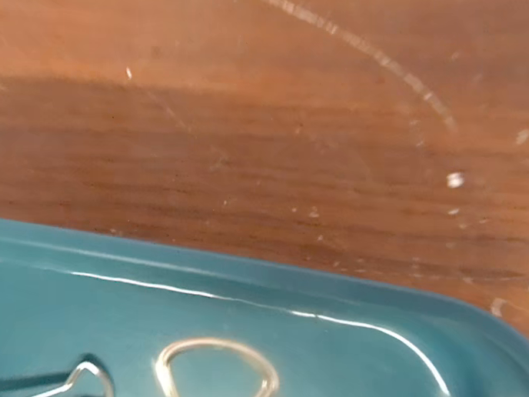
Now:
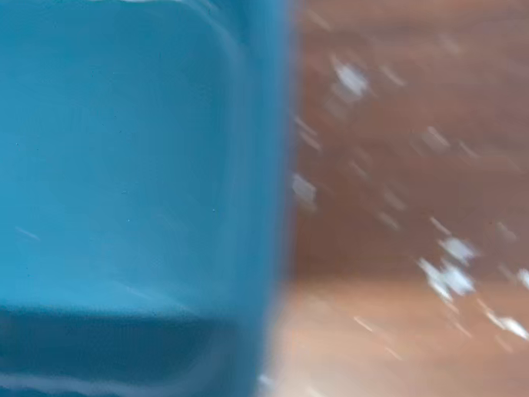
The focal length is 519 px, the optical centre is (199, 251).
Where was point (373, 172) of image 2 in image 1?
out of view
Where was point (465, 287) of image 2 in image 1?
out of view
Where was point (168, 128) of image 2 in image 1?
out of view
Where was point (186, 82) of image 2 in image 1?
out of view
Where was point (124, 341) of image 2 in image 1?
out of view
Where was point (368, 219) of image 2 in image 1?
out of view
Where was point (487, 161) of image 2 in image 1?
out of view
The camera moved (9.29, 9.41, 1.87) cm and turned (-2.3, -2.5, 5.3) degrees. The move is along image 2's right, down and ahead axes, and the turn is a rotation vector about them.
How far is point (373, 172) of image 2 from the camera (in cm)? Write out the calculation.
In image 1: out of view, so can't triangulate
Depth by eye: about 17.7 cm
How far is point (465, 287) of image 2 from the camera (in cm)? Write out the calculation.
In image 1: out of view, so can't triangulate
Depth by eye: about 17.6 cm
